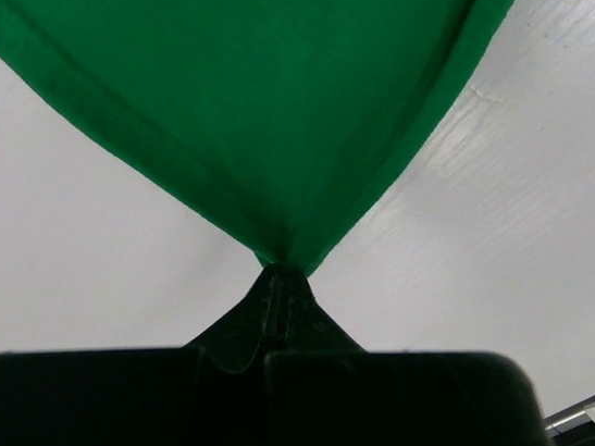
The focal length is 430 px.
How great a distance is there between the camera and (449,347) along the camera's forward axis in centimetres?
24.7

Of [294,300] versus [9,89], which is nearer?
[294,300]

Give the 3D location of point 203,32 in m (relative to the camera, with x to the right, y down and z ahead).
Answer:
(-0.040, -0.082, 0.182)

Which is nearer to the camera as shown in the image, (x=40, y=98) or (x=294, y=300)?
(x=294, y=300)

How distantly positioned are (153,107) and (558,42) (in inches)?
6.95

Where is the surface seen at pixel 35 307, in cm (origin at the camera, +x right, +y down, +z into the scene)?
(-17.8, 5.7, 28.9)

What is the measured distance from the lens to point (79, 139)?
0.223 metres

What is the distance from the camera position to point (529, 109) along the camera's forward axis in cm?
18.0

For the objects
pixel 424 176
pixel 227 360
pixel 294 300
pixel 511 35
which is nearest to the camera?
pixel 227 360

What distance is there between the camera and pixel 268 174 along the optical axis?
0.209 metres

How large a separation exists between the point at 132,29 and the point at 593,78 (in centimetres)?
19.5

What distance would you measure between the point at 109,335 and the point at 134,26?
0.202 metres

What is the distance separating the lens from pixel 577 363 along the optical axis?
238mm

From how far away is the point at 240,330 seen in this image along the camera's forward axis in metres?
0.088

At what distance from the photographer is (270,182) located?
0.210 meters

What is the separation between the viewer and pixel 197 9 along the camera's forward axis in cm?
17.8

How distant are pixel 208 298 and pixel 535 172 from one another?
0.622 feet

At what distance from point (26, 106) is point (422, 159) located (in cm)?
20.1

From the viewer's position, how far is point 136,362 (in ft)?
0.111

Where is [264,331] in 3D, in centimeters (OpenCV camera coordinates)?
(-0.7, 2.2, 8.7)

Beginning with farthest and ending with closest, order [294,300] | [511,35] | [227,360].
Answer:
[511,35], [294,300], [227,360]

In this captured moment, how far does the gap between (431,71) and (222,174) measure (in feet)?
0.353

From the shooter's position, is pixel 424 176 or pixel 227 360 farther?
pixel 424 176
